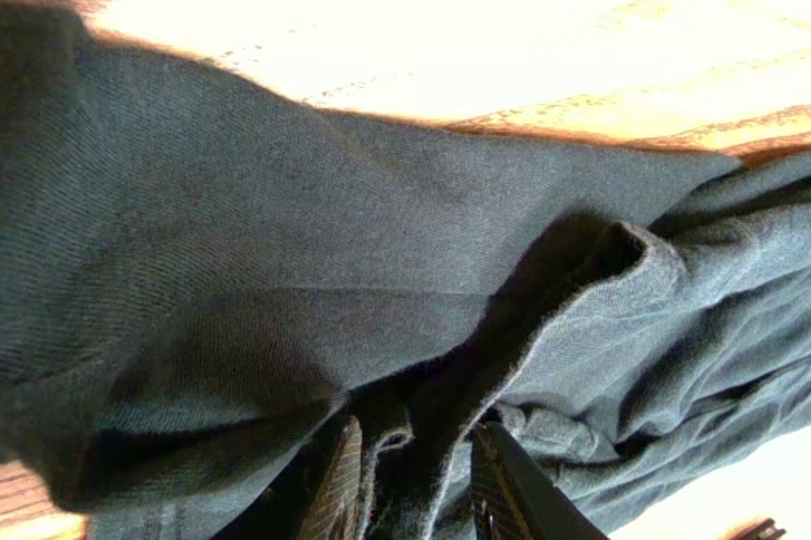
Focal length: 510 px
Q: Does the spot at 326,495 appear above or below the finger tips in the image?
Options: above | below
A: below
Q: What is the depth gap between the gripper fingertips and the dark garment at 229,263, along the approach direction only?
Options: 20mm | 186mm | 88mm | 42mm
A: 20mm
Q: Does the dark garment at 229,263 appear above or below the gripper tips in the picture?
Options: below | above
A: above
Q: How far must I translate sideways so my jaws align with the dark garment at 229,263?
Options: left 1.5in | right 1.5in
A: left 1.5in
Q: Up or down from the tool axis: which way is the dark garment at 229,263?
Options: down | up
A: up
